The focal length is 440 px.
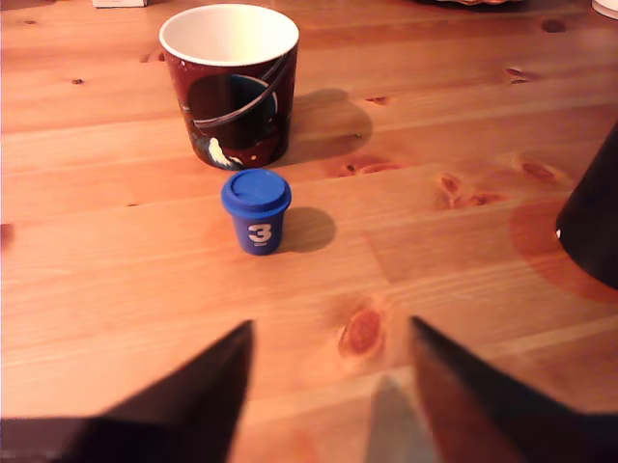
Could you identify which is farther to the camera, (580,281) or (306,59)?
(306,59)

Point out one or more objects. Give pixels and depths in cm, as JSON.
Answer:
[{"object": "blue capsule", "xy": [255, 210], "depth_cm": 21.8}, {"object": "patterned mug", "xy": [229, 83], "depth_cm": 24.6}, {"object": "desk", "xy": [463, 261], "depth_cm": 25.4}]

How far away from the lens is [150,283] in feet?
0.77

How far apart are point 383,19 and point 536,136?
9.11 inches

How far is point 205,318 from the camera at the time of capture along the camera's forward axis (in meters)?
0.22

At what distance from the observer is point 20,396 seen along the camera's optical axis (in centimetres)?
19.1

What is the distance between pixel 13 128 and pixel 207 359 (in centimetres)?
30.6

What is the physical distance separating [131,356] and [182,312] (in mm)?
31

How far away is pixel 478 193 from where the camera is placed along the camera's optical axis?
295mm

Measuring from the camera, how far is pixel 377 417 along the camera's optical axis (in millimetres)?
192

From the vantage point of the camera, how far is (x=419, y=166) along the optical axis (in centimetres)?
31.3

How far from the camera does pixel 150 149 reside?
311mm

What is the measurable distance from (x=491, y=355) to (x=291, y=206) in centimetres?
14.1

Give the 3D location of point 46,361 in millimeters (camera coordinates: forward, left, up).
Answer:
(202, 120, -60)

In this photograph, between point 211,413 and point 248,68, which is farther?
point 248,68

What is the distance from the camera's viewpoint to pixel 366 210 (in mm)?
280

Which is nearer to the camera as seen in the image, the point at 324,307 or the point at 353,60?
the point at 324,307

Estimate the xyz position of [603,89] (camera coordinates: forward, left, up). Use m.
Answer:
(0.401, -0.268, 0.130)
